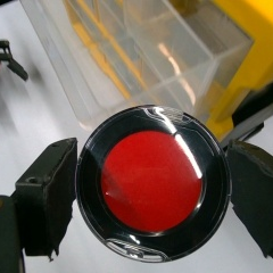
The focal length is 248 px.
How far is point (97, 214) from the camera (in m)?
0.08
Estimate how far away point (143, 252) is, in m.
0.08
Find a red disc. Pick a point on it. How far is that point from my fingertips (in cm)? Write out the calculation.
Where the fingertips would meet: pixel (146, 150), depth ≈ 11.2 cm
Red disc: pixel (154, 183), depth ≈ 8.2 cm
Forward = object depth − fingertip depth = 8.2 − 11.2 = -3.0 cm
Right of the fingertips ≈ 0.0 cm
Down from the fingertips ≈ 0.9 cm
Straight-line distance = √(forward² + right² + down²) = √((-3.0)² + 0.0² + 0.9²) = 3.1 cm
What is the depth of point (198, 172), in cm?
8.2
